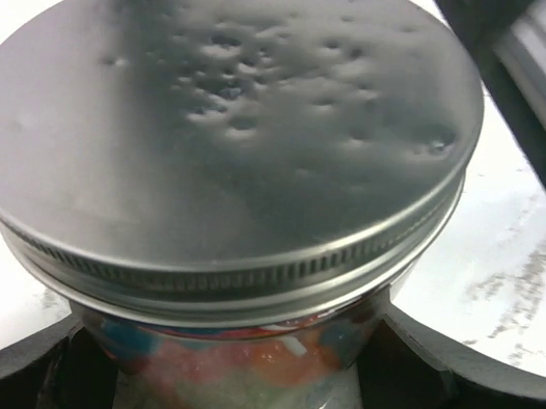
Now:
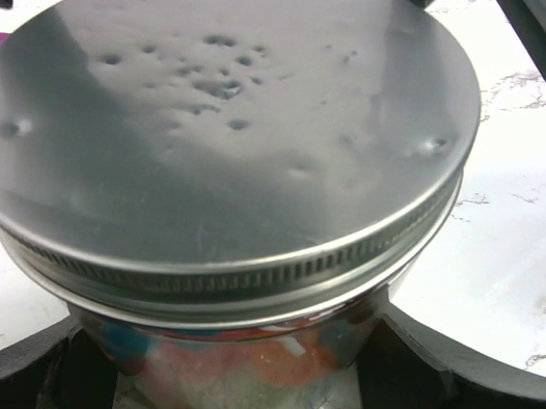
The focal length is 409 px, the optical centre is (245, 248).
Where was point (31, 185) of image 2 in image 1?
moved
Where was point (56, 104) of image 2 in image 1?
moved
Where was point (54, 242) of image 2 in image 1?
moved
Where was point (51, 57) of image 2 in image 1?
moved
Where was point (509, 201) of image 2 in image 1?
hidden
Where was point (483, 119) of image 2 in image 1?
hidden
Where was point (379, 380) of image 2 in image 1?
on the gripper
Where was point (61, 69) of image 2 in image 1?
moved
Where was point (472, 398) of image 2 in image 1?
on the gripper
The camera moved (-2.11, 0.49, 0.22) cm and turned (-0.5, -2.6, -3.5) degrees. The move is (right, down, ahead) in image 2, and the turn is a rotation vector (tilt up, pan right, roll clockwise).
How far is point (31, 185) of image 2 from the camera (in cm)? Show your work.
In image 1: it moved, so can't triangulate
Depth ≈ 5.0 cm
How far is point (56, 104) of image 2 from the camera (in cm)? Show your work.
In image 1: it moved, so can't triangulate
Depth ≈ 6.0 cm
